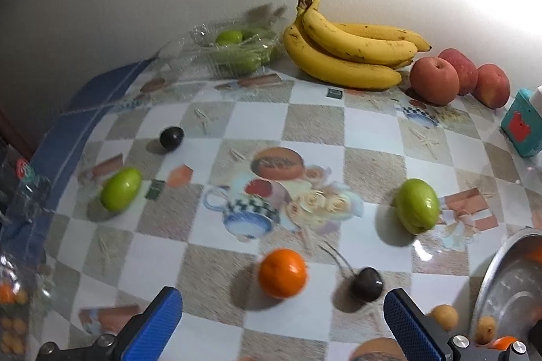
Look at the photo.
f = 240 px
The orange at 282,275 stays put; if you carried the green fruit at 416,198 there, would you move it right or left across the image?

left

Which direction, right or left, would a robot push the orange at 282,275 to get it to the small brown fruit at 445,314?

right

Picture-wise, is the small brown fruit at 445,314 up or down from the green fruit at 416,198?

down

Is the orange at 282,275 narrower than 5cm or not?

Yes

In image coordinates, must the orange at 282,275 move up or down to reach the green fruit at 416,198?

up

